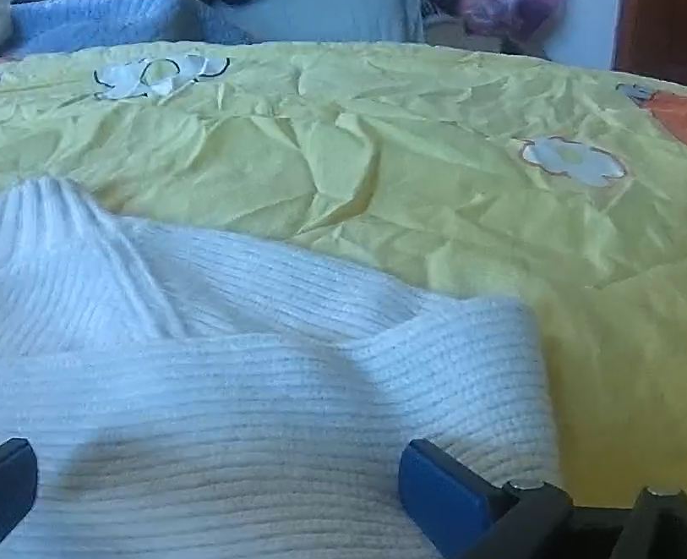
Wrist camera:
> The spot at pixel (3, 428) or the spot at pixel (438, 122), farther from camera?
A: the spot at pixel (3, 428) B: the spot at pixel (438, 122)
B
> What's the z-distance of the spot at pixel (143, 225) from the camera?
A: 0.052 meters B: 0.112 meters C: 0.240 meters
C
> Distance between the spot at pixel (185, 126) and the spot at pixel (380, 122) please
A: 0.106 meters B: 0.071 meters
A
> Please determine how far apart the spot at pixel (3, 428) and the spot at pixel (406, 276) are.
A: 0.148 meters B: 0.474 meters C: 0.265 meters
A
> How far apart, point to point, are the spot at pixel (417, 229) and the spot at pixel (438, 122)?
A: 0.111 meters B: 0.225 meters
A
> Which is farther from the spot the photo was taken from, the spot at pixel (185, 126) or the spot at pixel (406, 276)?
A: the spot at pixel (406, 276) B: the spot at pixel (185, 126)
B
